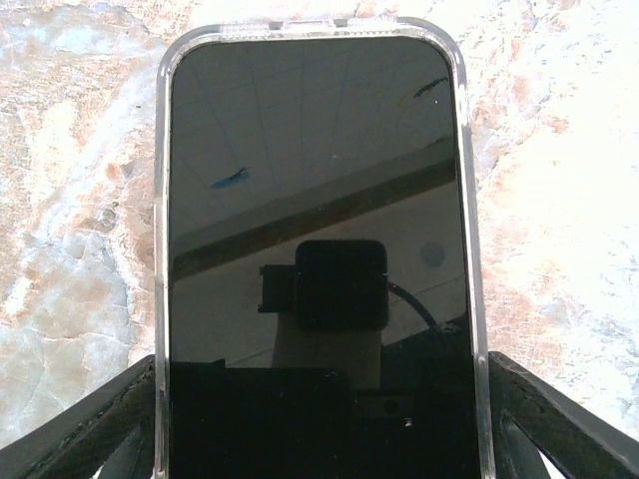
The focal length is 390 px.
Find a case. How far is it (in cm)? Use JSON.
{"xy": [417, 29], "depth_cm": 10.5}
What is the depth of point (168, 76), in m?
0.107
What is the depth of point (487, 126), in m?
0.102
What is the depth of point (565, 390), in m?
0.096
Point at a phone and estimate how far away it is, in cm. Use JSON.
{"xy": [322, 334], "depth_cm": 9.2}
